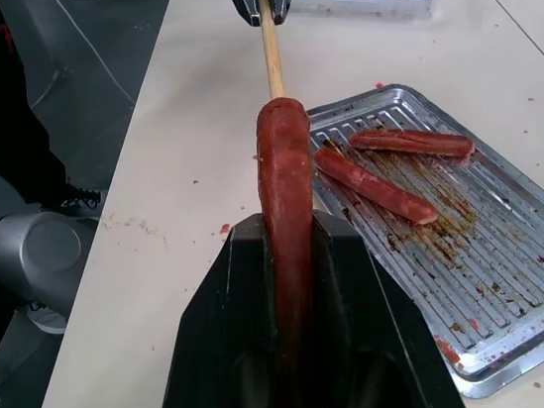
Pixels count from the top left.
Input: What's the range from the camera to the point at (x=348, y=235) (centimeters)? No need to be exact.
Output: 8 centimeters
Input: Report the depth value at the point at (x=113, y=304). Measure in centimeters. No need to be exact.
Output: 22 centimeters
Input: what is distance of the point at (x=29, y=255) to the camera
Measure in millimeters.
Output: 362 millimeters
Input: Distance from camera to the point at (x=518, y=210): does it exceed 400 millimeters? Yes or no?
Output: no
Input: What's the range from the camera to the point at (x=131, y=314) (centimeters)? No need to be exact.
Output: 22 centimeters
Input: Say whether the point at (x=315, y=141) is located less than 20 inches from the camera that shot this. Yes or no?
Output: yes
